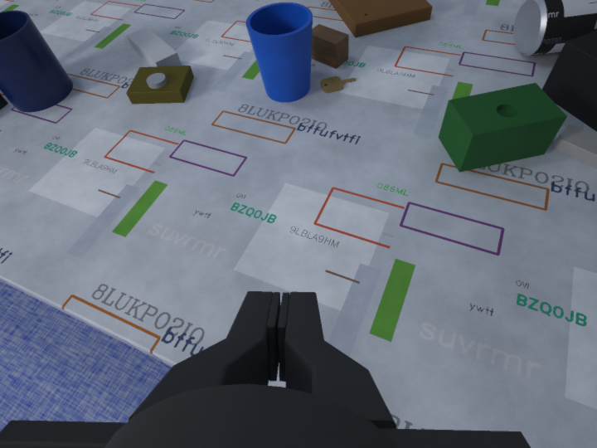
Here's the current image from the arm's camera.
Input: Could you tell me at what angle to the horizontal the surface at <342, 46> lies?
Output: about 89 deg
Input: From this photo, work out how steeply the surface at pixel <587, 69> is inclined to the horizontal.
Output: about 90 deg
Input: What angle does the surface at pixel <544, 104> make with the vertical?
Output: about 90 deg
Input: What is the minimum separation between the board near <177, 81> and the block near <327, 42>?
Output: about 16 centimetres
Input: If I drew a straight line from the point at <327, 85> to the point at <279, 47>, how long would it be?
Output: about 9 centimetres
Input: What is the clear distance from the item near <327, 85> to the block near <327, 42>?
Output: about 2 centimetres
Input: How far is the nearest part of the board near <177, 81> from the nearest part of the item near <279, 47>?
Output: about 10 centimetres
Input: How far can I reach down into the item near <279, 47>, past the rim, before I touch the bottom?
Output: about 9 centimetres
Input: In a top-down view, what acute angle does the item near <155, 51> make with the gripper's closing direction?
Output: about 50 deg
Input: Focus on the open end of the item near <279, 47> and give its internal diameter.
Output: about 7 centimetres
